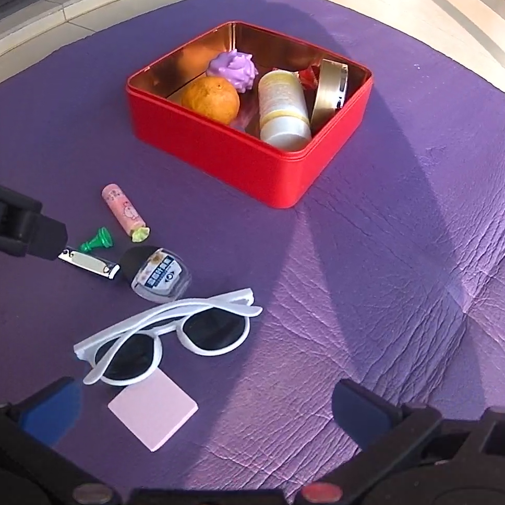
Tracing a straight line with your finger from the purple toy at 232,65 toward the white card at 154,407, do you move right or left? Left.
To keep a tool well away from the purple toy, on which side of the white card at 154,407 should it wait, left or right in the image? Left.
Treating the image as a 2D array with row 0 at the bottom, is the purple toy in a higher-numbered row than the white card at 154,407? Yes.
